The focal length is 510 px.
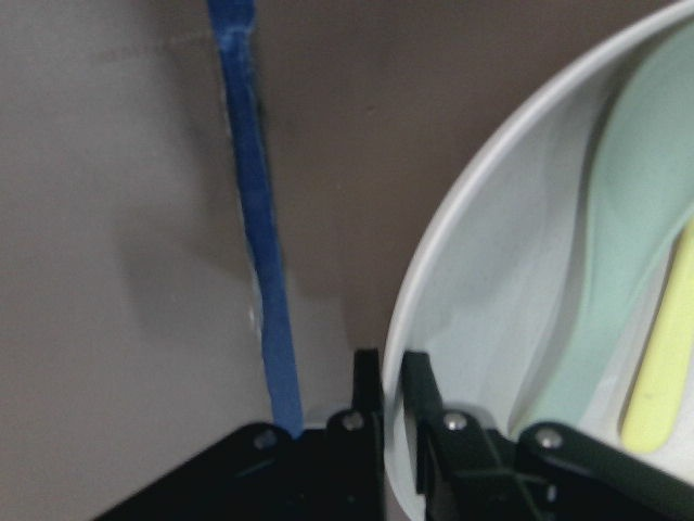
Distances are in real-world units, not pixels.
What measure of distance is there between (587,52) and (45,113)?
137 millimetres

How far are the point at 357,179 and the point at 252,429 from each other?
0.070 meters

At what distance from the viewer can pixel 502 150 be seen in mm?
140

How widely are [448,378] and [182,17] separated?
0.131 m

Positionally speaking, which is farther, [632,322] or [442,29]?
[632,322]

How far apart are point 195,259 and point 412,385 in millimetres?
68

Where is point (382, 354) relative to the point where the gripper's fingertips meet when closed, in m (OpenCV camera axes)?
(-0.003, -0.006, 0.012)

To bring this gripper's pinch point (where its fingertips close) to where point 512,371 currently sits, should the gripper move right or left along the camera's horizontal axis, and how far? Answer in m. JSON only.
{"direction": "right", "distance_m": 0.044}

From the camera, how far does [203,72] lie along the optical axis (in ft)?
0.386

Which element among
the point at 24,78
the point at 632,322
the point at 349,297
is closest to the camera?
the point at 24,78

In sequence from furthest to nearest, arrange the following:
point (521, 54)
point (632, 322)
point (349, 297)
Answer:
point (632, 322), point (349, 297), point (521, 54)

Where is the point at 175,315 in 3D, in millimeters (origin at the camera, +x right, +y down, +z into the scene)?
(-52, 16, 147)

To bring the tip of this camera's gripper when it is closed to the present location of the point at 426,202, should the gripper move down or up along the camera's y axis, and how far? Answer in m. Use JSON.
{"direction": "up", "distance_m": 0.055}

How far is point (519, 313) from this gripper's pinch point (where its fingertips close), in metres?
0.050

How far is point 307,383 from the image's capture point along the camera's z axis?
17.0cm

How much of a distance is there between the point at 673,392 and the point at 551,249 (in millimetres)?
93

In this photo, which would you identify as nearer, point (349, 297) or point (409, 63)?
point (409, 63)

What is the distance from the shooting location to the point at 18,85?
0.110 metres

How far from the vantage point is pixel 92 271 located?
13.4cm

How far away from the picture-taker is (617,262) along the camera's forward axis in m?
0.167

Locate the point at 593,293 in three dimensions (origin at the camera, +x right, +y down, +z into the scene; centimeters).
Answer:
(8.1, 1.2, 17.2)

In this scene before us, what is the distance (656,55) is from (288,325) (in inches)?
5.02

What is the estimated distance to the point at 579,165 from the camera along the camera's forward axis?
150mm

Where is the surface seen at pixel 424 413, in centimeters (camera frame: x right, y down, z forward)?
(1.6, 3.6, 11.9)

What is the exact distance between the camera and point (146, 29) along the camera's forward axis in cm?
11.1

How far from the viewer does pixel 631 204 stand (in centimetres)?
15.7

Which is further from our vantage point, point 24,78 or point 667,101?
point 667,101
